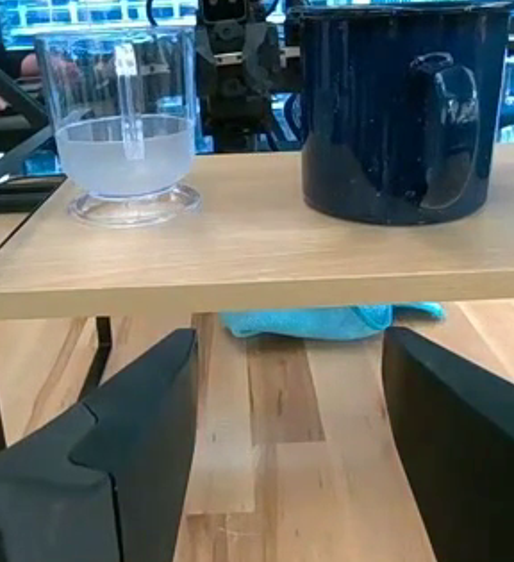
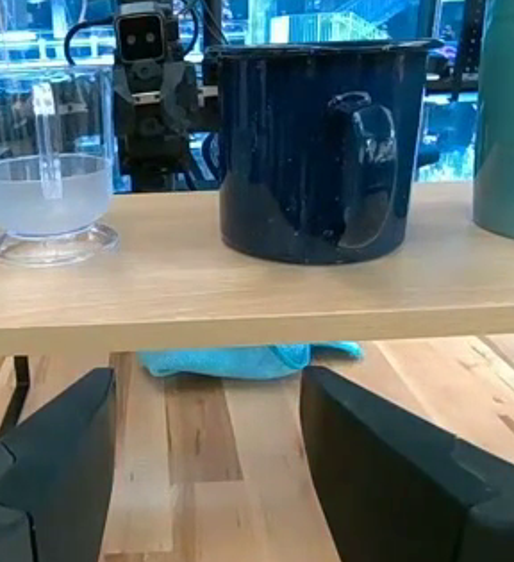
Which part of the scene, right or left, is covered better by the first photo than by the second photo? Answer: left
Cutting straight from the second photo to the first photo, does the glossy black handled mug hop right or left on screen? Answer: right
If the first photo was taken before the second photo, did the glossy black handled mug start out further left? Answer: no
